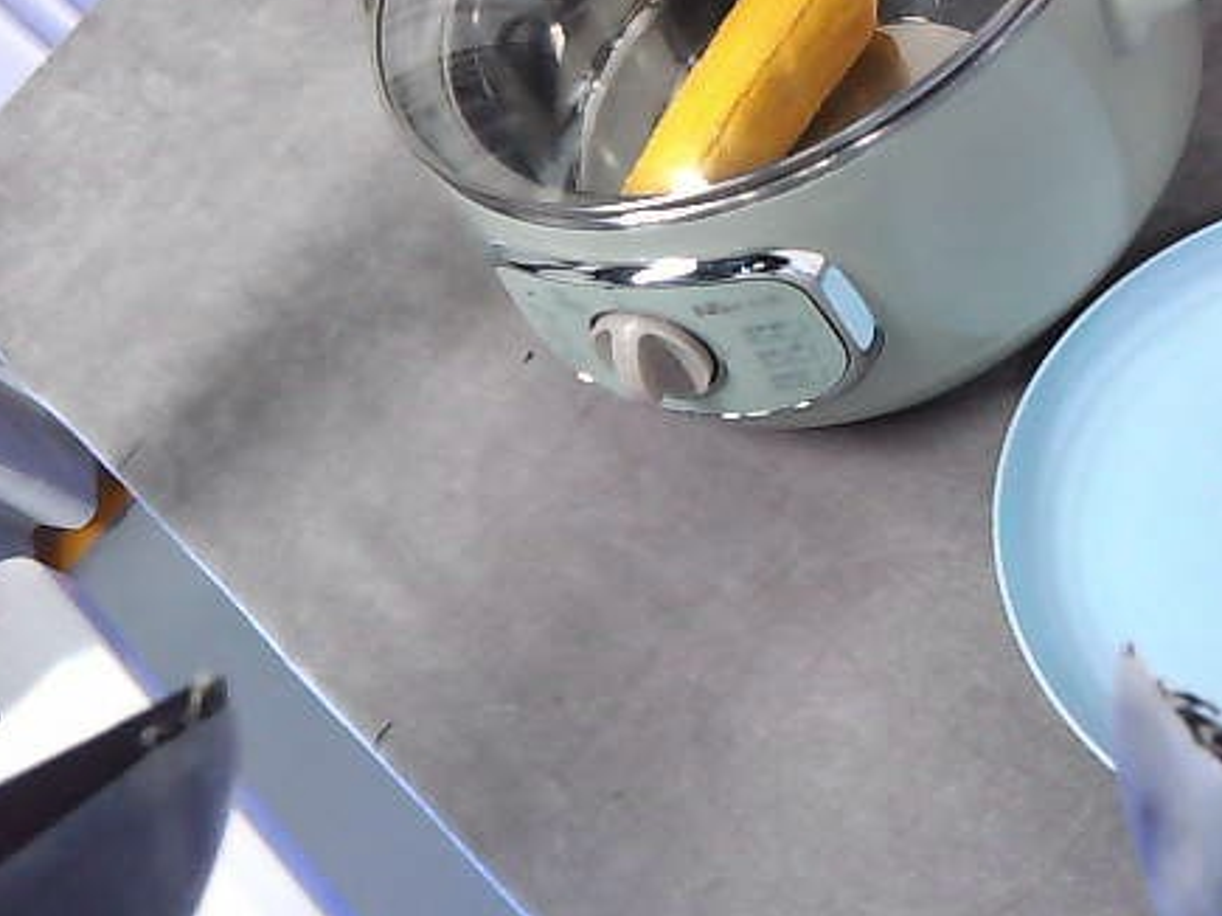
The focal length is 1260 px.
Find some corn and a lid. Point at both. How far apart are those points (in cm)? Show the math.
Corn: pixel (796, 29), depth ≈ 41.0 cm
Lid: pixel (535, 51), depth ≈ 44.4 cm
Difference across the image ≈ 8.9 cm
Depth difference = 44.4 − 41.0 = 3.4 cm
Distance = √(difference across the image² + depth difference²) = √(8.9² + 3.4²) = 9.5 cm
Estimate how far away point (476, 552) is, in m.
0.486
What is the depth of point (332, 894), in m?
0.476
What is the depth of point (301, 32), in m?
0.696
